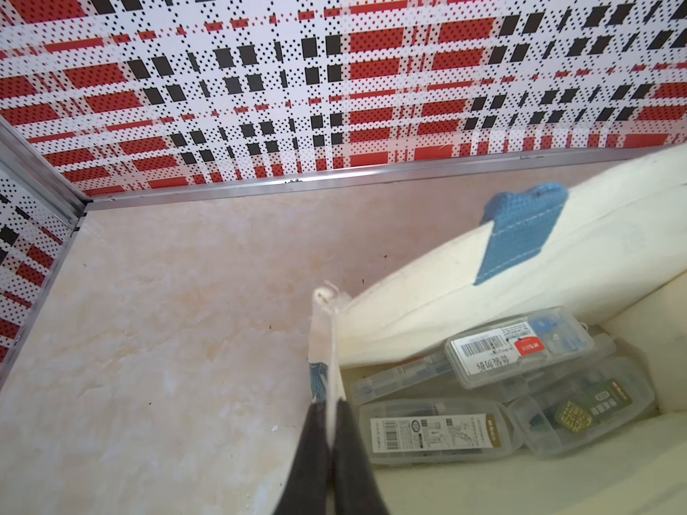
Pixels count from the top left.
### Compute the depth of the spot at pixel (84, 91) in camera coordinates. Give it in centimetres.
36.8

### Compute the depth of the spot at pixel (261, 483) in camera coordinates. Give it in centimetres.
27.8

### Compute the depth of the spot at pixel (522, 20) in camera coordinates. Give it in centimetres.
37.9

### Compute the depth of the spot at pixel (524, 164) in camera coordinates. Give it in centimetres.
50.2

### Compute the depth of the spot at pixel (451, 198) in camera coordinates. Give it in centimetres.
46.5

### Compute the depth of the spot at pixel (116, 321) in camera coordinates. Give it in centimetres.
36.6

